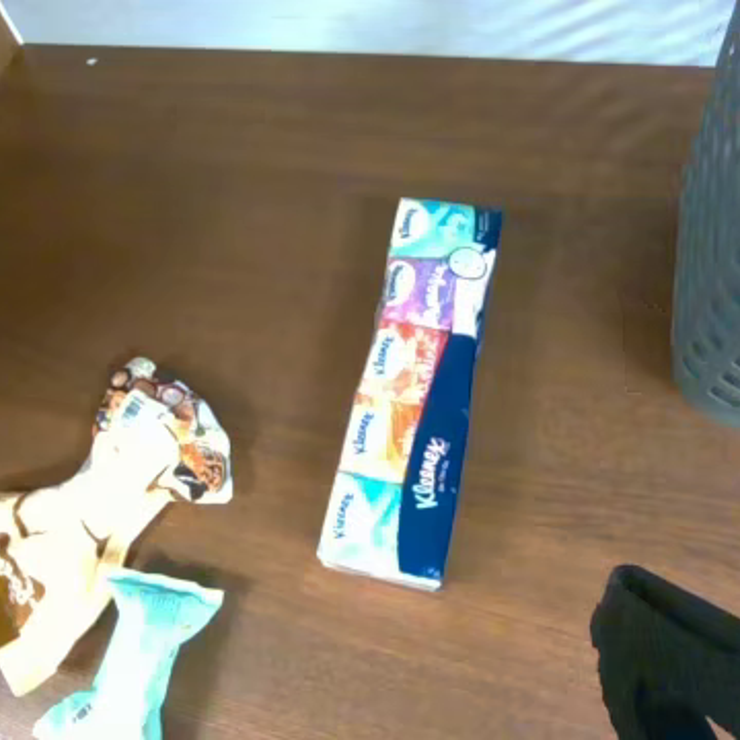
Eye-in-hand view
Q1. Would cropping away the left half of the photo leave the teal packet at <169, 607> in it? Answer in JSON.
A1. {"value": "no"}

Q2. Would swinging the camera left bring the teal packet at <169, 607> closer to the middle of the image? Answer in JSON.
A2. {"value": "yes"}

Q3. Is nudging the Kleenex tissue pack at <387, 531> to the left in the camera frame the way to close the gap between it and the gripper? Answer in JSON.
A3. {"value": "yes"}

